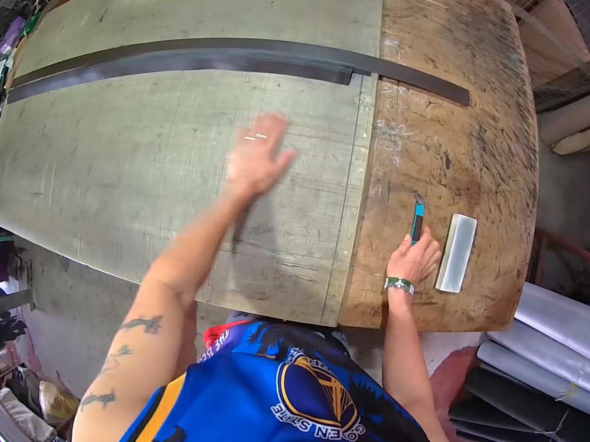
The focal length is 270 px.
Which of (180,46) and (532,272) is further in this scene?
(532,272)

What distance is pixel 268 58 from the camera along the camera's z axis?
520mm

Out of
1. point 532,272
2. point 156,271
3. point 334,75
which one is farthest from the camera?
point 532,272

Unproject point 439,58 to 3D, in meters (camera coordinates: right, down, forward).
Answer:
(0.389, -0.444, 0.545)

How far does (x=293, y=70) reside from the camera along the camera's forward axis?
52.3 cm

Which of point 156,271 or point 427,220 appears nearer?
point 156,271

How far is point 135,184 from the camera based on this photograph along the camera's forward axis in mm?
545

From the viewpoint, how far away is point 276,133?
0.52 meters

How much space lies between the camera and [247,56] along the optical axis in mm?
521

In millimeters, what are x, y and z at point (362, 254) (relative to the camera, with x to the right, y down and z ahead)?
(145, 72, 558)

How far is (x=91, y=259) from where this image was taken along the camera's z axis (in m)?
0.55

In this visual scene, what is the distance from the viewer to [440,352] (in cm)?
142.0

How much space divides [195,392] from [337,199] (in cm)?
43.2

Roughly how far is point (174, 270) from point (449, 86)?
0.73m

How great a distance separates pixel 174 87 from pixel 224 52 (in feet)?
0.48

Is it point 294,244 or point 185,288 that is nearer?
point 185,288

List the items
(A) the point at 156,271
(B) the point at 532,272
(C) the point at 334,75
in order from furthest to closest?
(B) the point at 532,272
(C) the point at 334,75
(A) the point at 156,271

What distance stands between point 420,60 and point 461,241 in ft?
1.53

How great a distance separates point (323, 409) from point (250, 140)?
0.47 m

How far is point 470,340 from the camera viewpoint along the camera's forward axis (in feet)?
4.66

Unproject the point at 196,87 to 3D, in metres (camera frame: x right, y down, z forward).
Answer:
(-0.229, -0.313, 0.537)

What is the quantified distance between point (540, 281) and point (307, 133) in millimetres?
1999

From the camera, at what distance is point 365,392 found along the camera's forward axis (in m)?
0.27
